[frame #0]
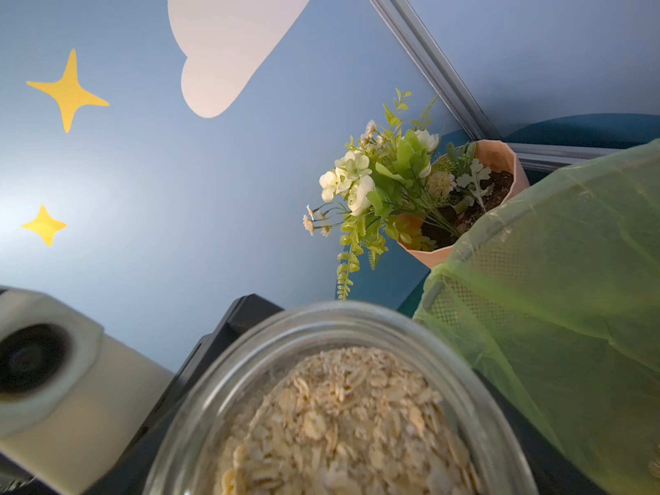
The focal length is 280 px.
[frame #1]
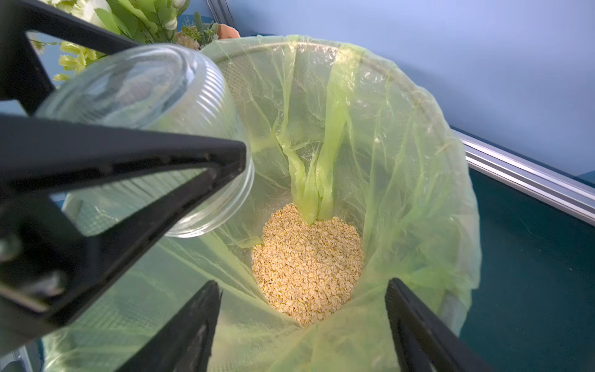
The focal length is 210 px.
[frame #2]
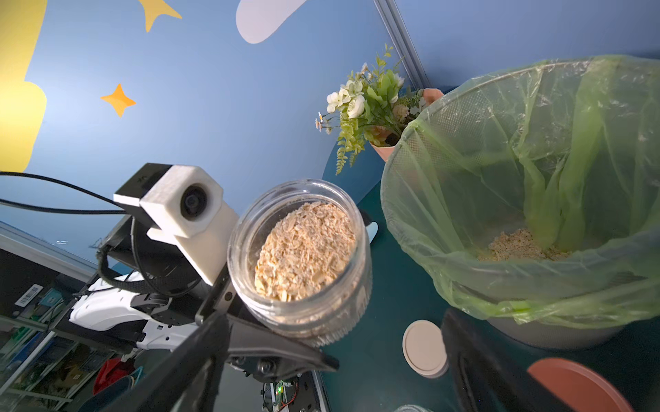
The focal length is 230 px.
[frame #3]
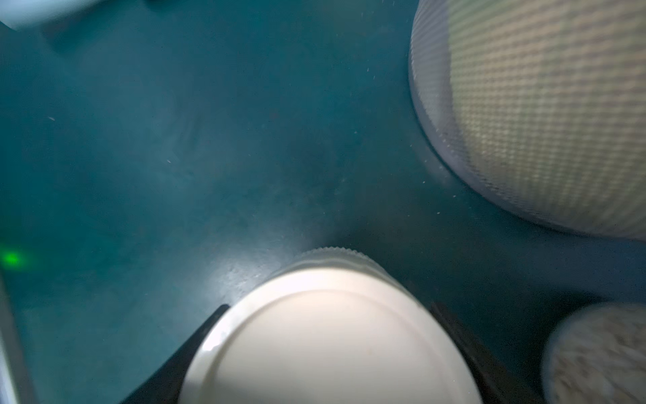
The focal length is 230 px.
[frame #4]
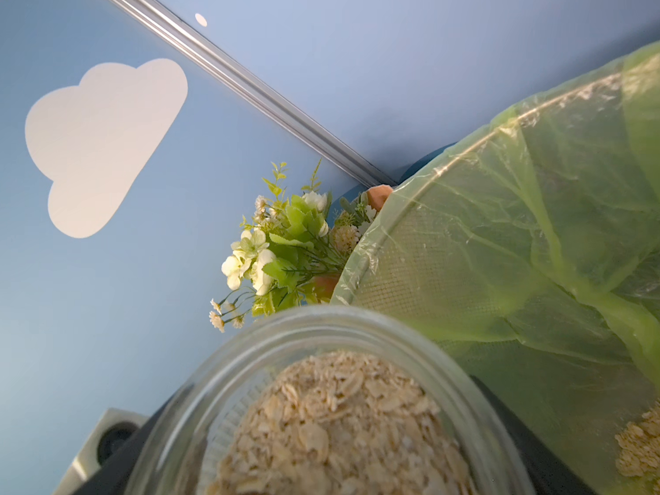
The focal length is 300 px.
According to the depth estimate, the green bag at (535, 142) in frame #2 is 0.311 m from the camera.
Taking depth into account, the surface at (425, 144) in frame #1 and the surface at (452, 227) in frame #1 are 0.058 m apart.
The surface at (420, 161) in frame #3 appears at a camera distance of 0.157 m.
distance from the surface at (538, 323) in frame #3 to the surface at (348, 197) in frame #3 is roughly 0.129 m
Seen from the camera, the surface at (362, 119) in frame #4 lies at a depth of 0.510 m.
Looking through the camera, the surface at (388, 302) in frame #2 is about 0.512 m away.
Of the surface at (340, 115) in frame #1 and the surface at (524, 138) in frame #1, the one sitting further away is the surface at (524, 138) in frame #1.
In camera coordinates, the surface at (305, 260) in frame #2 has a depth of 0.141 m.
